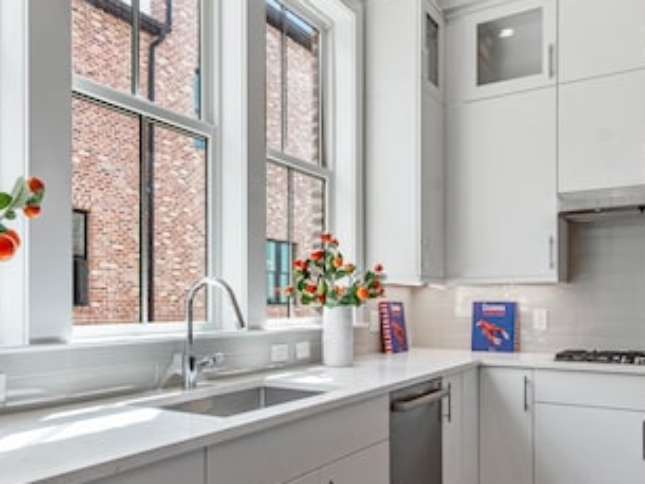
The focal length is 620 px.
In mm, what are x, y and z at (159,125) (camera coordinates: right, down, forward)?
(-645, -447, 2445)

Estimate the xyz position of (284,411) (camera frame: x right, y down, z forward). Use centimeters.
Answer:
(-11, 47, 167)

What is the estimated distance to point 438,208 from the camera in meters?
3.69

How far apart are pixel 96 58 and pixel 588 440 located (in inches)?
107

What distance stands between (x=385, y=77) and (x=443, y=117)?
0.43 meters

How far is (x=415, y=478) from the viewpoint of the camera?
247 cm

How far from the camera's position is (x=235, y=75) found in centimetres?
273

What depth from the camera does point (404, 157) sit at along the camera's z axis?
352cm

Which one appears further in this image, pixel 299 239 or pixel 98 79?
pixel 299 239

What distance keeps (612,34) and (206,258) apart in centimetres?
233

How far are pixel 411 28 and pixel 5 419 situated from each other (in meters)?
2.90

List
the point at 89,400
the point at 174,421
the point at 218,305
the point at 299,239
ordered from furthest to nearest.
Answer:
the point at 299,239 → the point at 218,305 → the point at 89,400 → the point at 174,421

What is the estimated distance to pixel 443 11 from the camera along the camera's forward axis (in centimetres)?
384

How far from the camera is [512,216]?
11.6ft

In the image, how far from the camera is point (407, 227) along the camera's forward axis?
3495mm

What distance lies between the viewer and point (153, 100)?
7.97ft

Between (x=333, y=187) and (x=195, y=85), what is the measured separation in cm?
116

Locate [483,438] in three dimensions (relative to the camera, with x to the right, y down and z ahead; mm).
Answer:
(829, 1034, 3236)

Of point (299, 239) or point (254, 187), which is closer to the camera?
point (254, 187)

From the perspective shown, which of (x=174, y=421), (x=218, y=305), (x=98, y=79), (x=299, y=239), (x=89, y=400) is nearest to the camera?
(x=174, y=421)

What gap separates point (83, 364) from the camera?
69.7 inches

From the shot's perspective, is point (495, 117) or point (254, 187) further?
point (495, 117)

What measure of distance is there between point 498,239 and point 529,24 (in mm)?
1176
